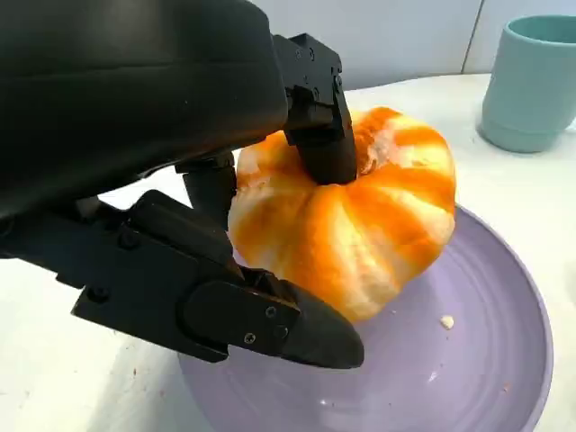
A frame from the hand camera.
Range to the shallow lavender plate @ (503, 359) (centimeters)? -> roughly 18.3 cm
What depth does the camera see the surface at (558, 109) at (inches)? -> roughly 11.1 in
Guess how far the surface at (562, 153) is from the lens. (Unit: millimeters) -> roughly 320 mm
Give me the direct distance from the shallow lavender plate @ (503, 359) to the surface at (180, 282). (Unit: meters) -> roughly 0.178 m
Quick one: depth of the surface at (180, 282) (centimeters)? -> roughly 8.6 cm
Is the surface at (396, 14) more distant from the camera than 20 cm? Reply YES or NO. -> YES
